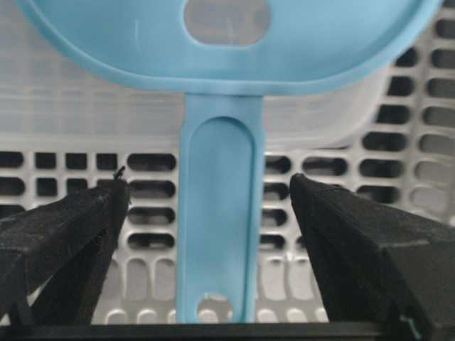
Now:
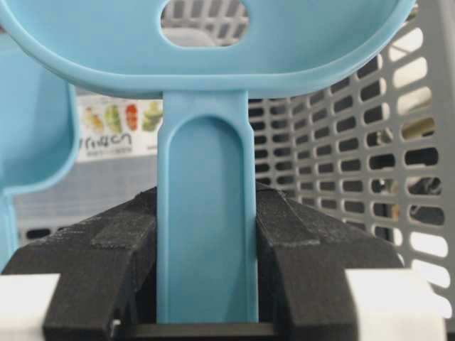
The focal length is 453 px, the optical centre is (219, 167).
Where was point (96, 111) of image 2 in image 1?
out of view
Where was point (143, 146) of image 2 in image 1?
out of view
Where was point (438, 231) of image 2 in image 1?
out of view
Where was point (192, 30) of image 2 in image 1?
out of view
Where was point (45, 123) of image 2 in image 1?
out of view
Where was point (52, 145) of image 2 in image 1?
out of view
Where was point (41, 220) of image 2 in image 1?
out of view
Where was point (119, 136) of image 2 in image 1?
out of view
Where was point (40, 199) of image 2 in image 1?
out of view
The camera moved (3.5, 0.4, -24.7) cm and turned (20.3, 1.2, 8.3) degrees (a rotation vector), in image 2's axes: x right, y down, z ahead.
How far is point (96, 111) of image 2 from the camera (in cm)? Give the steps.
In image 1: out of view, so can't triangulate
Estimated depth ≈ 35.6 cm
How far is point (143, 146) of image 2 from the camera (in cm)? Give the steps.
In image 1: out of view, so can't triangulate
Estimated depth ≈ 36.2 cm
